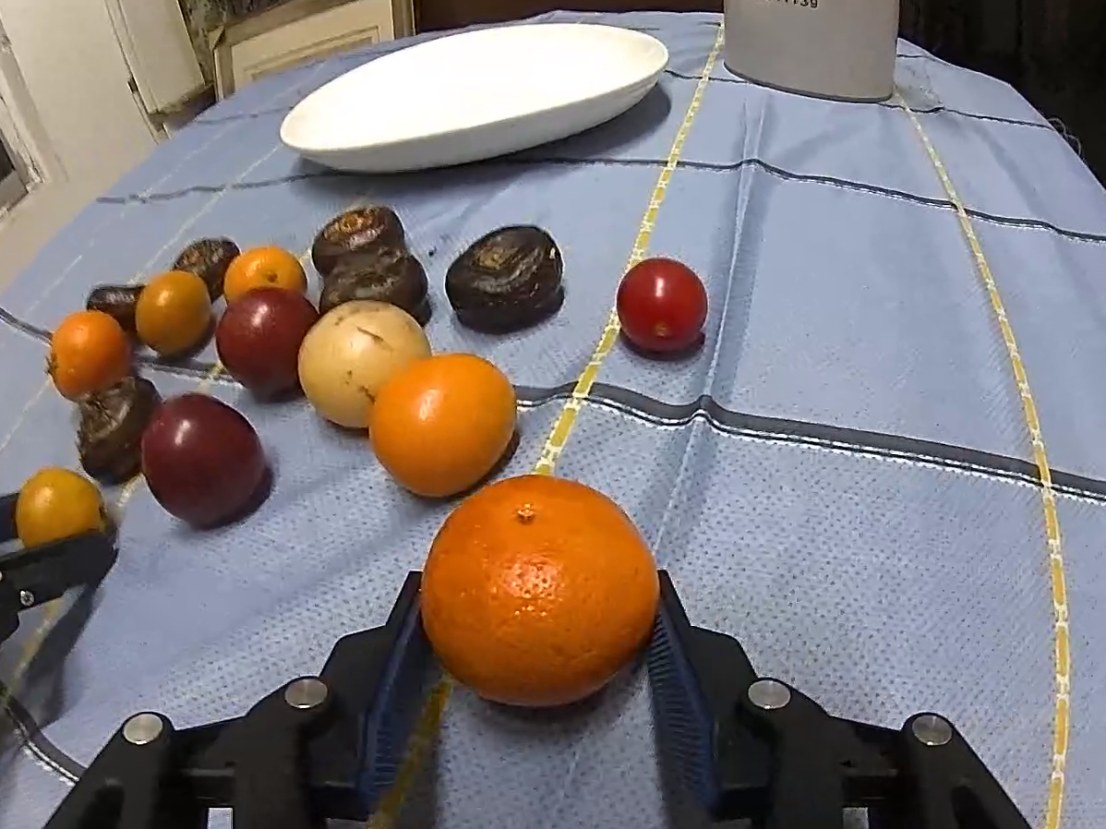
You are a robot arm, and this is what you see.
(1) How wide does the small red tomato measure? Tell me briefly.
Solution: I'd estimate 2.8 centimeters.
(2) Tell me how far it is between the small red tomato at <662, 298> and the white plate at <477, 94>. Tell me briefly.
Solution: It's about 29.1 centimeters.
